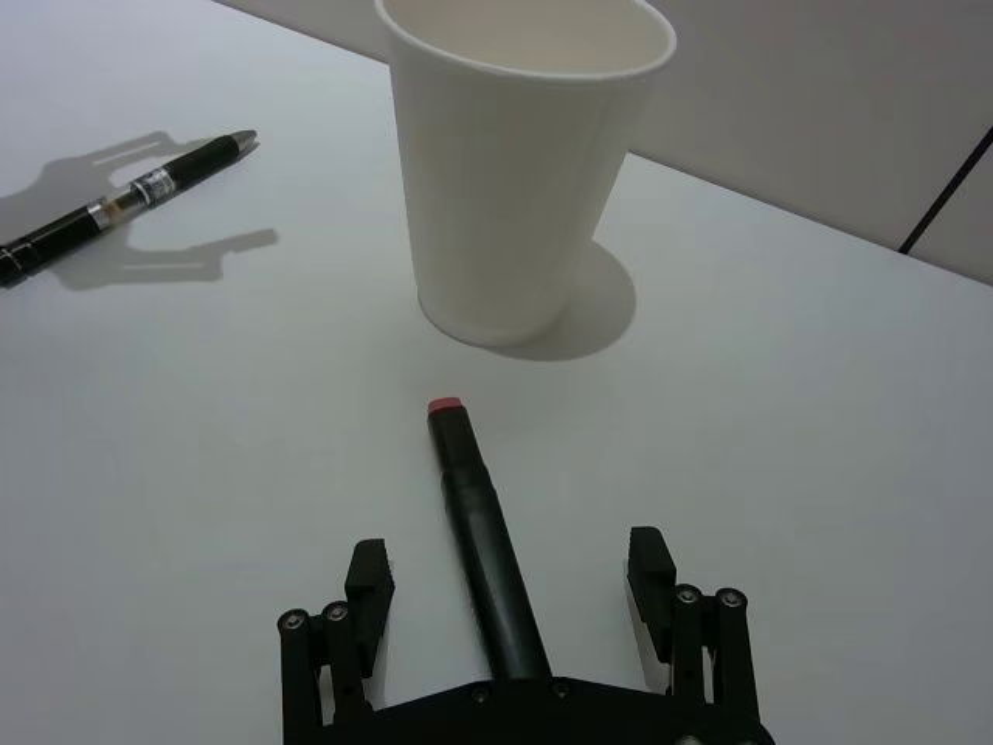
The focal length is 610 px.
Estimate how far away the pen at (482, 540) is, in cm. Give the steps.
Physical span ~ 1.7 cm
Endpoints: (456, 549), (508, 533)
Apparent span = sqrt((508 - 456)**2 + (549 - 533)**2) = 54 px
Depth = focal length * physical span / apparent span = 610 * 1.7 / 54 = 19.2 cm
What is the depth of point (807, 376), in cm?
27.3
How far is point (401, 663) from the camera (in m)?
0.175
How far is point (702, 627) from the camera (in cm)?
14.6
